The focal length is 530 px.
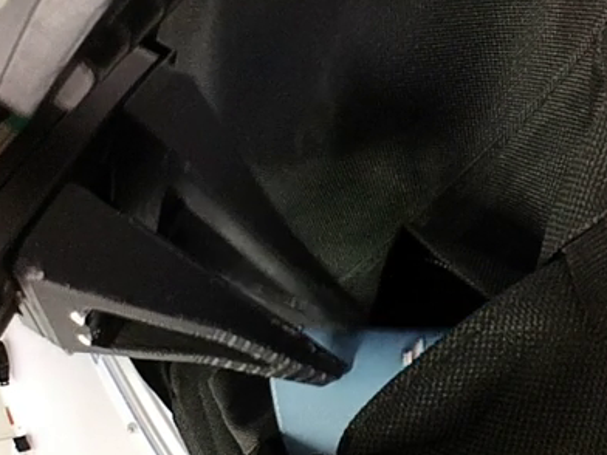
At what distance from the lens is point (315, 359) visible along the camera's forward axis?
0.431 feet

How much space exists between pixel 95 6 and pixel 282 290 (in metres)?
0.089

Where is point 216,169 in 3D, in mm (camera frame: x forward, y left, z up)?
(124, 21, 14)

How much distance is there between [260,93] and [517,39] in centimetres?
10.5

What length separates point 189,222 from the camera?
13.2cm

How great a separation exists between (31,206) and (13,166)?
0.011 meters

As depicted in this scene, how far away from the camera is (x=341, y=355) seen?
140mm

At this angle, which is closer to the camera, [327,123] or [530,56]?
[530,56]

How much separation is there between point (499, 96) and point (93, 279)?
0.112 m

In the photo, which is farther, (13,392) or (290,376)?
(13,392)

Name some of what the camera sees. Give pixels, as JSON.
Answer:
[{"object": "blue book", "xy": [332, 390]}]

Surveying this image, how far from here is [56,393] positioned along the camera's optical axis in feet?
2.120

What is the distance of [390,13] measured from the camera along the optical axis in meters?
0.153

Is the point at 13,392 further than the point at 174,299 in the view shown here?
Yes

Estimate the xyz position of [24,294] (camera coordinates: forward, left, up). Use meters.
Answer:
(0.113, 0.065, -0.016)

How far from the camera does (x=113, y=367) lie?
1.653 feet

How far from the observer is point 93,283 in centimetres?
10.4

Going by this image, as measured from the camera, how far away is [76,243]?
0.340ft
